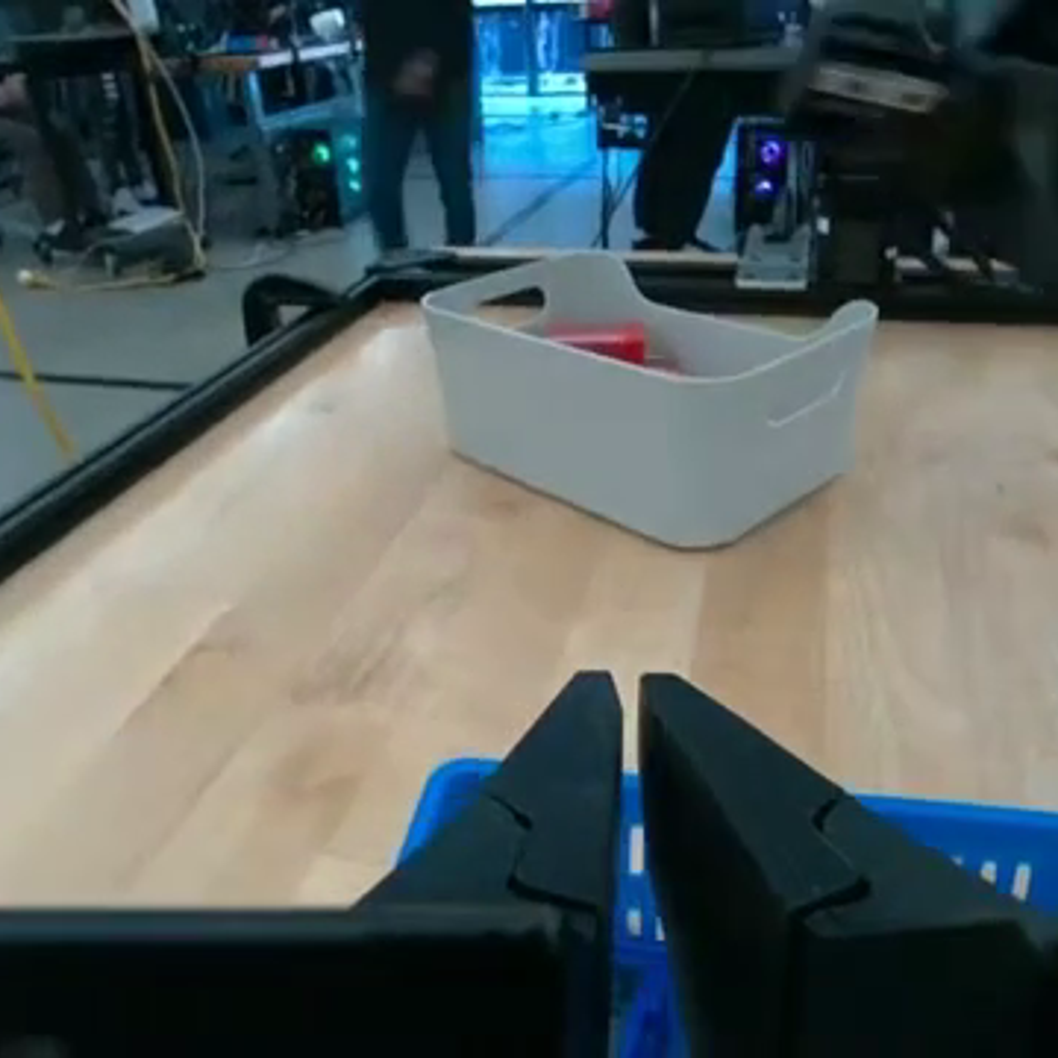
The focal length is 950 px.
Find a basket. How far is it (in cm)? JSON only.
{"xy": [680, 454], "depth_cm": 38.9}
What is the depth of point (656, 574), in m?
0.40
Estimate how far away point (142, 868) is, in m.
0.28
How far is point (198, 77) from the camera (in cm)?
454.7
